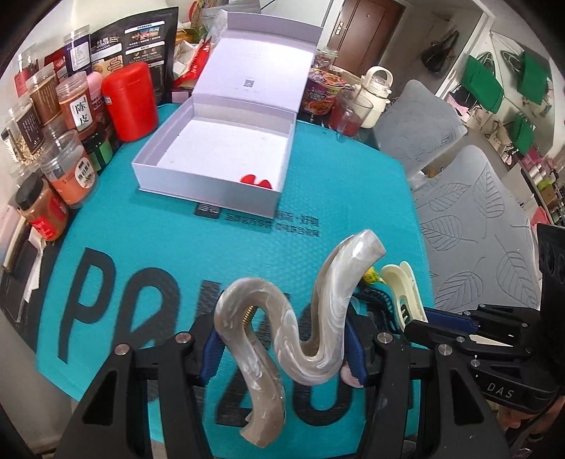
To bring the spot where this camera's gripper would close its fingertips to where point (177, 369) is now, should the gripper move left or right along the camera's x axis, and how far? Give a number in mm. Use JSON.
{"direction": "left", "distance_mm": 35}

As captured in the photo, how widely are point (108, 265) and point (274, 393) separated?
10.90 inches

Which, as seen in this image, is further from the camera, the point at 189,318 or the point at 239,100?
the point at 239,100

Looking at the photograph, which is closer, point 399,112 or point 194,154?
point 194,154

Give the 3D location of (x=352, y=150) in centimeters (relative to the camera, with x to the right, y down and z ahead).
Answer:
(16.1, -19.9, 44.4)

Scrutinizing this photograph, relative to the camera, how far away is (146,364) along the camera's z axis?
0.06 metres

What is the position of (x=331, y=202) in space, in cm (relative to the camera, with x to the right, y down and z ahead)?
(8.5, -6.1, 36.0)

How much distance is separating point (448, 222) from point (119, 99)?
751 millimetres

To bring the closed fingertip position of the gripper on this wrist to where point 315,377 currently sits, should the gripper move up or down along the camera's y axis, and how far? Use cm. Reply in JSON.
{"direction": "down", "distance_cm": 2.6}

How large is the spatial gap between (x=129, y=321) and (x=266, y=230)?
226 millimetres

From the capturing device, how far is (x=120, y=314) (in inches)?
7.99

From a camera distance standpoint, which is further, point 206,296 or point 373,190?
point 373,190

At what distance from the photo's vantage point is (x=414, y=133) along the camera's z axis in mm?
629

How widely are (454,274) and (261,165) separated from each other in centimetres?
47.5

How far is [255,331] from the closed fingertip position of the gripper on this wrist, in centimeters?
13.4

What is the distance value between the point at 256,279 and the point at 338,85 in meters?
0.55

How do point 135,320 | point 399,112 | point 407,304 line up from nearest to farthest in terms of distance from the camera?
point 407,304, point 135,320, point 399,112

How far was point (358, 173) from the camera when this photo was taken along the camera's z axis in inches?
16.22

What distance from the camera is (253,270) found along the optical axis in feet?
0.90

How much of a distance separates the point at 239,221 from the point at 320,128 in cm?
32.6

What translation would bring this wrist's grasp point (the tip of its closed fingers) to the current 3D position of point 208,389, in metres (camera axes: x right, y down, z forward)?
(-0.082, 0.134, 0.060)

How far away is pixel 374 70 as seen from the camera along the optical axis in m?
0.40

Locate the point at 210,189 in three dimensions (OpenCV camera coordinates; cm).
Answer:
(-9.5, -6.7, 27.8)

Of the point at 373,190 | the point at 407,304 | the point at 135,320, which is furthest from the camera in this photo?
the point at 373,190

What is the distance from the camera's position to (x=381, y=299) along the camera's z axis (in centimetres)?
27.9

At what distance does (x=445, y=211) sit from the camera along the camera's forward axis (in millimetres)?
426

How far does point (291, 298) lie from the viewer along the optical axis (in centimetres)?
26.8
